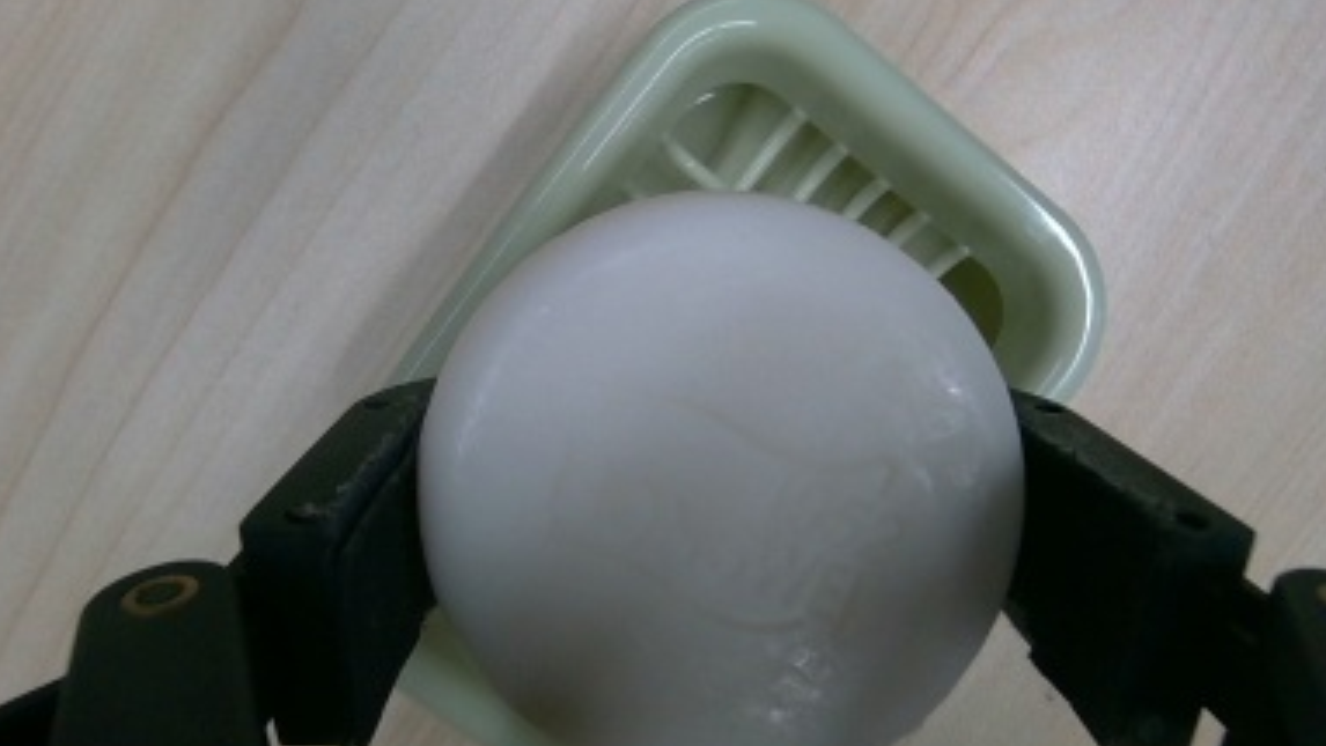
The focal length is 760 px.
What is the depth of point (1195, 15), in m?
0.139
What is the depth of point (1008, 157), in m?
0.143
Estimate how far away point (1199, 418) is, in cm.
15.0
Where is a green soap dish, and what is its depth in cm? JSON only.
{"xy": [754, 102], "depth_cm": 13.0}
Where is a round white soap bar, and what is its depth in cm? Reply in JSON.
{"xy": [723, 466], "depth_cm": 7.3}
